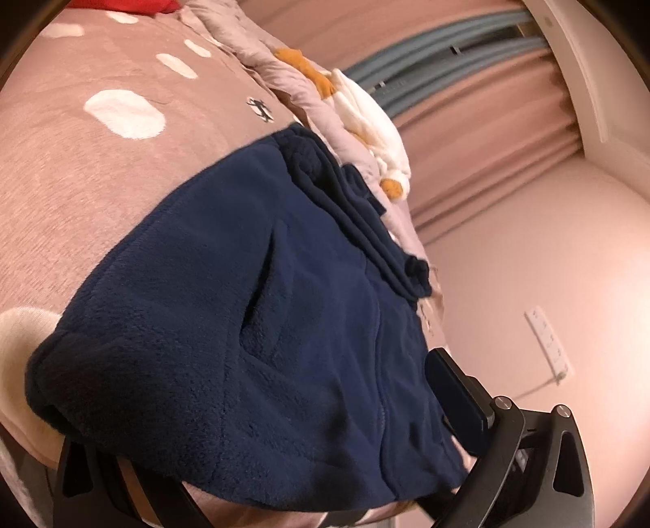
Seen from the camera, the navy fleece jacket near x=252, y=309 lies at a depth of 115 millimetres.
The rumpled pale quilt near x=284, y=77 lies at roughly 460 millimetres from the camera.
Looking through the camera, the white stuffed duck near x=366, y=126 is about 695 millimetres away.
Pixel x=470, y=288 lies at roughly 1201 millimetres from the camera.
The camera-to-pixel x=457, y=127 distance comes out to 1121 millimetres.
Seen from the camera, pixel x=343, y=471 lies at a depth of 106 millimetres.
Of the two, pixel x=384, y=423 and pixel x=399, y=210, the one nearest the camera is pixel x=384, y=423.
